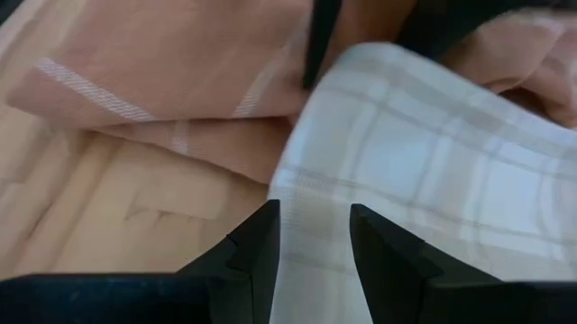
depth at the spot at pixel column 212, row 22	0.149 metres.
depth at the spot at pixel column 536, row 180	0.169 metres.
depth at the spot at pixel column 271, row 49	0.152 metres.
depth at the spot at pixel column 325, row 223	0.131 metres.
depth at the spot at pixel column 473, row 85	0.143 metres.
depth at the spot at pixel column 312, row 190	0.132 metres.
